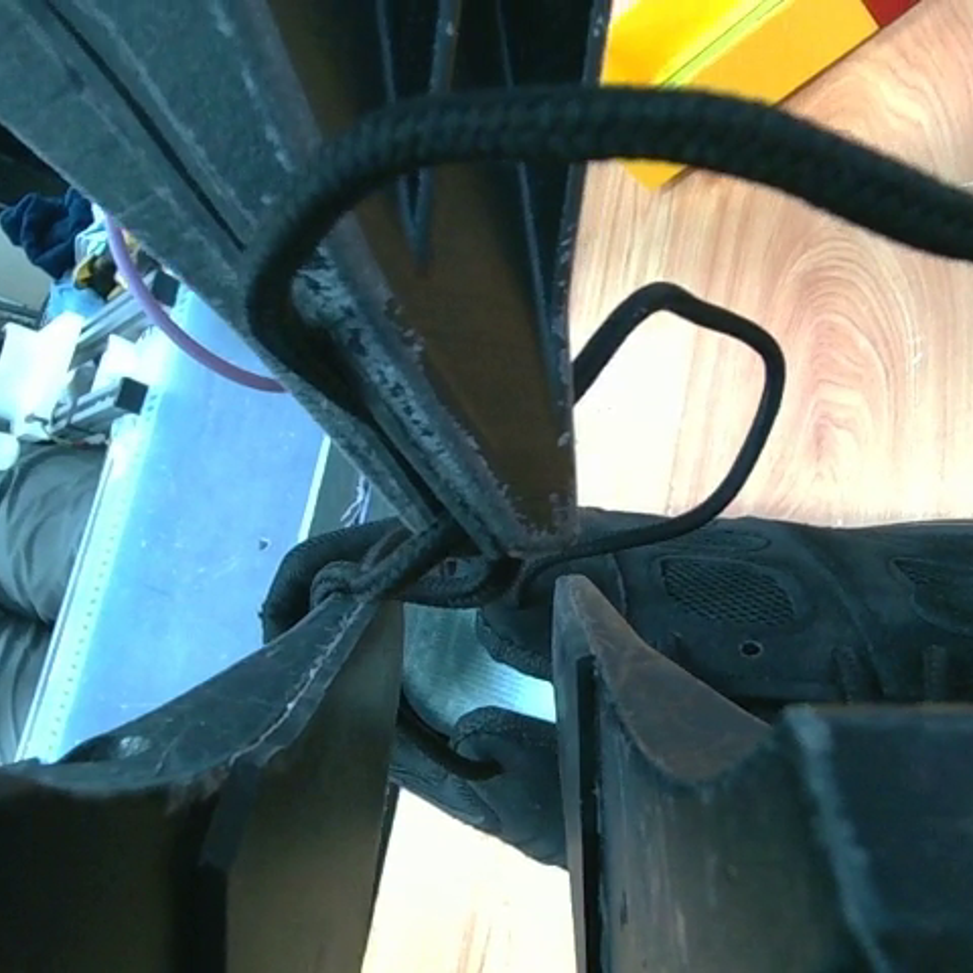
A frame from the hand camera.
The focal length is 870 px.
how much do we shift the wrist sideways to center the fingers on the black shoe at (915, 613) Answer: Around 7.8 centimetres right.
